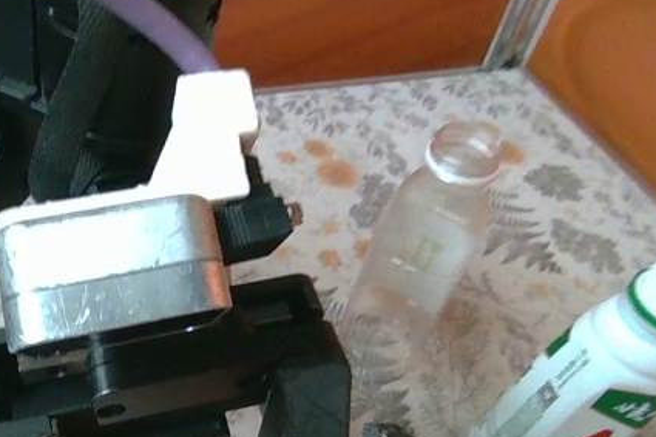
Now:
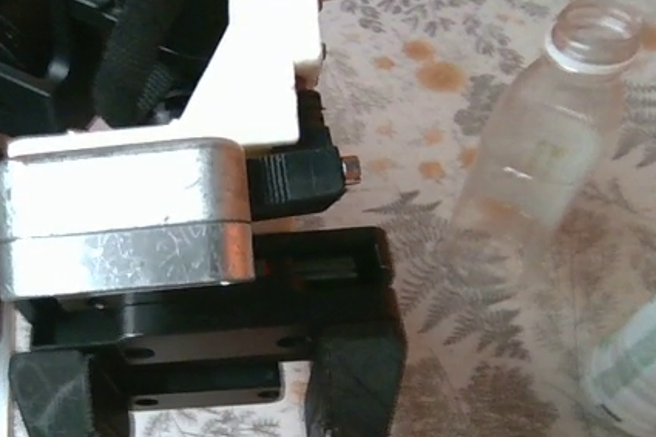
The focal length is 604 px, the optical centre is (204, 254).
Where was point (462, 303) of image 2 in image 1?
[356, 384]
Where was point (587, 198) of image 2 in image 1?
[463, 289]
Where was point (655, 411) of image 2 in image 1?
out of view
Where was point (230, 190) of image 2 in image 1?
moved
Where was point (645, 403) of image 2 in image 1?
out of view
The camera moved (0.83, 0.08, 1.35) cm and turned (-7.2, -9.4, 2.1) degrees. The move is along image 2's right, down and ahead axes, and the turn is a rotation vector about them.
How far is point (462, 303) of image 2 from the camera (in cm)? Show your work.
In image 1: (356, 384)
Lens distortion: small
Corrected for the turn = (356, 384) rotated by (7.2, 9.4, -2.1) degrees = (467, 304)
Disparity in x = 467 - 462 = 5 px, too small to triangulate
Depth by eye ≈ 41.9 cm
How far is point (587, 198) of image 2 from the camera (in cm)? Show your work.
In image 1: (463, 289)
Lens distortion: small
Corrected for the turn = (463, 289) rotated by (7.2, 9.4, -2.1) degrees = (591, 200)
Disparity in x = 591 - 587 = 4 px, too small to triangulate
Depth by eye ≈ 45.8 cm
